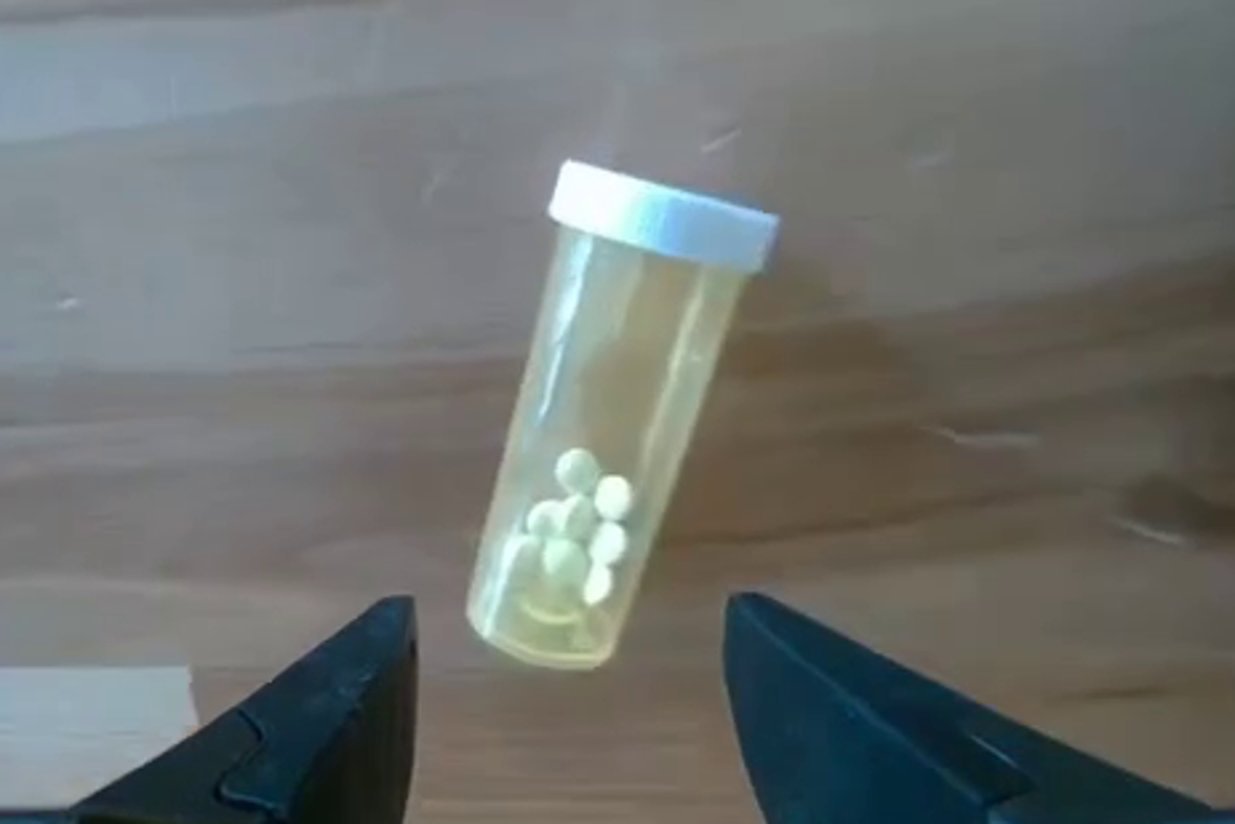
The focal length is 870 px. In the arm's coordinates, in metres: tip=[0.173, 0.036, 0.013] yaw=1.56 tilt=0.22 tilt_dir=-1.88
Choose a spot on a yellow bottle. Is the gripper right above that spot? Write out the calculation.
Yellow bottle: pixel (604, 414)
Where the gripper would land: (599, 581)
Gap right in the image ≈ 0.000 m
Gap up in the image ≈ 0.024 m
Image right, in the arm's axes = (cos(yaw), sin(yaw)) = (cos(1.56), sin(1.56)) = (0.011, 1.000)
Image up, in the arm's axes = (-sin(yaw), cos(yaw)) = (-1.000, 0.011)
Move = gap right × image right + gap up × image up = 0.000 × (0.011, 1.000) + 0.024 × (-1.000, 0.011) = (-0.024, 0.000) m
New position = tip + move = (0.173, 0.036) + (-0.024, 0.000) = (0.149, 0.036) m
Distance to move = √((-0.024)² + 0.000²) = 0.024 m
Lined up (within 0.02 m)? 0.024 ≥ 0.02, so no
